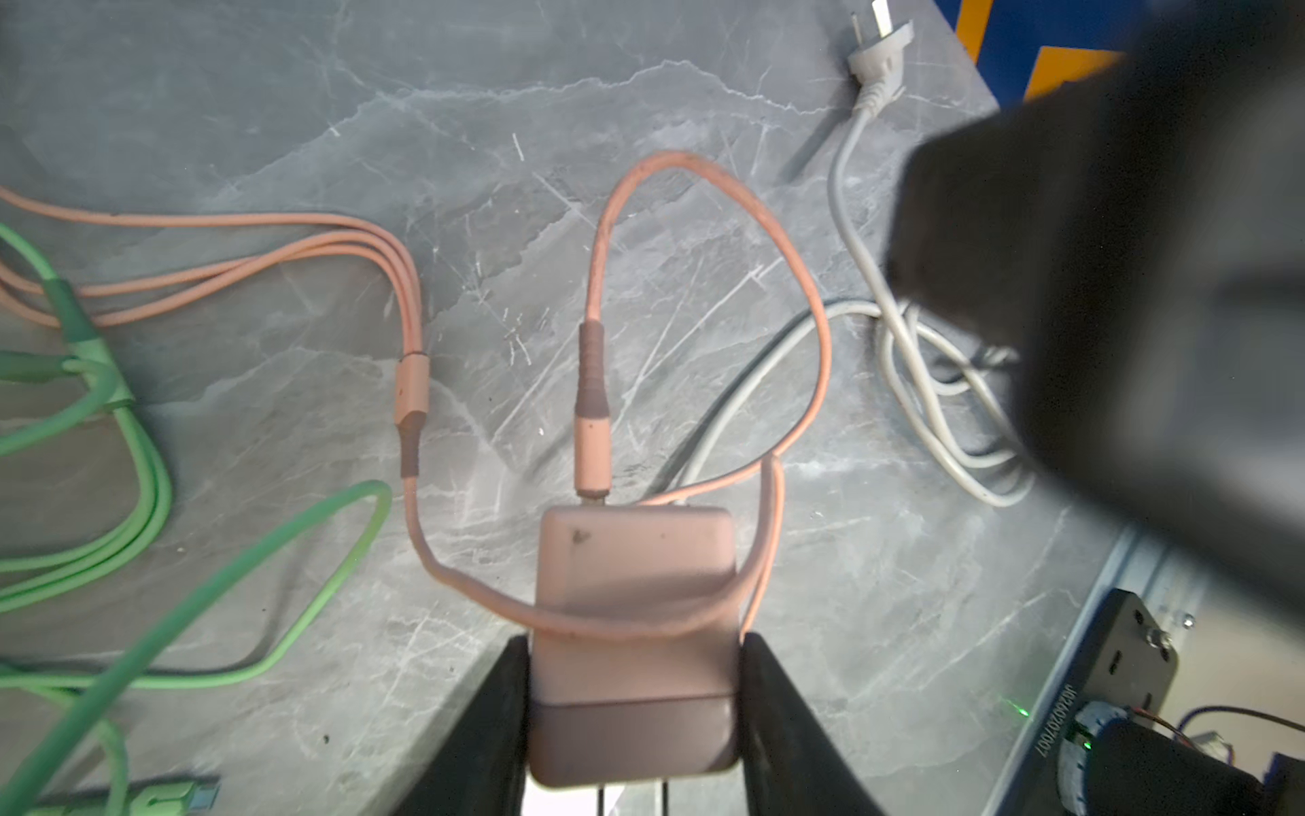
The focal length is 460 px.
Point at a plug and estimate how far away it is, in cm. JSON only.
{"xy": [877, 63], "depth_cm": 24.5}
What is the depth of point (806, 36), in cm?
25.7
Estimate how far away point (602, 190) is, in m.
0.21
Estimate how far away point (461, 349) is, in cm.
19.0
